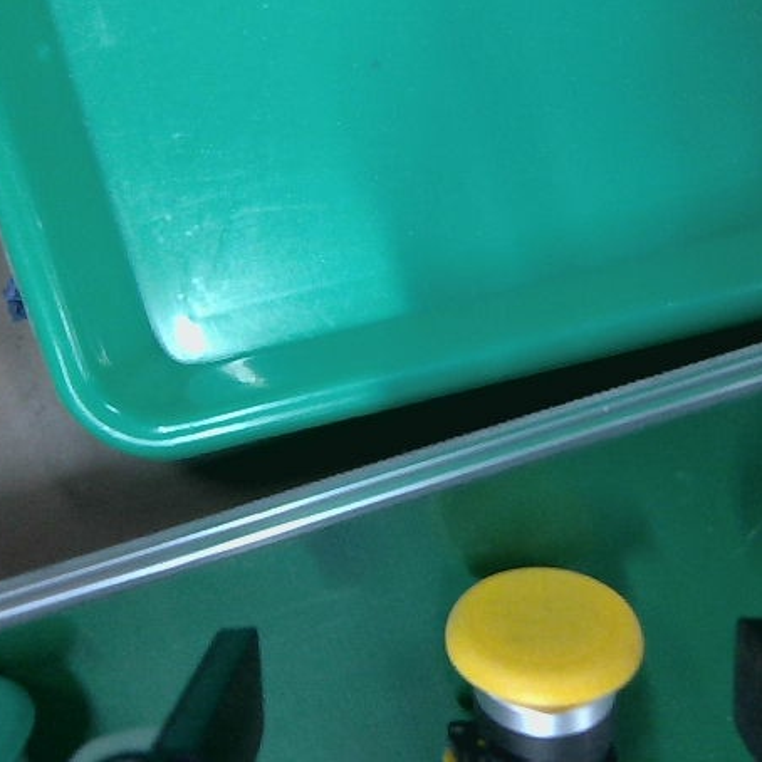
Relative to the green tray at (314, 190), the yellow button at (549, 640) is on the right in the image.
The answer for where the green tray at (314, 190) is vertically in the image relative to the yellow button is up.
